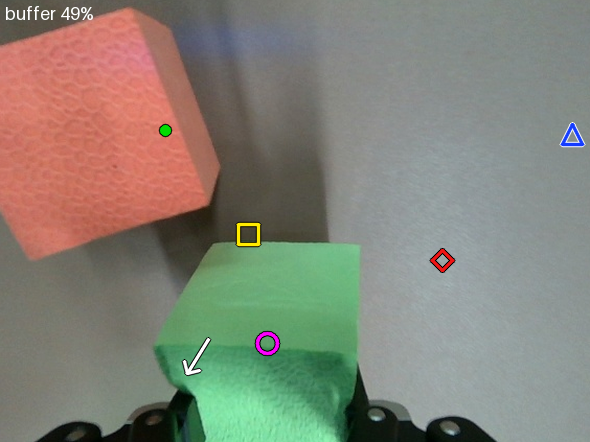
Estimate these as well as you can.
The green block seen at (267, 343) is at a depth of 4 in.
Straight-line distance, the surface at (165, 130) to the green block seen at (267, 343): 3 in.
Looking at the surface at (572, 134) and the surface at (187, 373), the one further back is the surface at (572, 134).
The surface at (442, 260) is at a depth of 8 in.
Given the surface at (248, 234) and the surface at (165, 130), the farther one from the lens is the surface at (248, 234).
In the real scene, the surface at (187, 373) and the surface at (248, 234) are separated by 4 in, point to point.
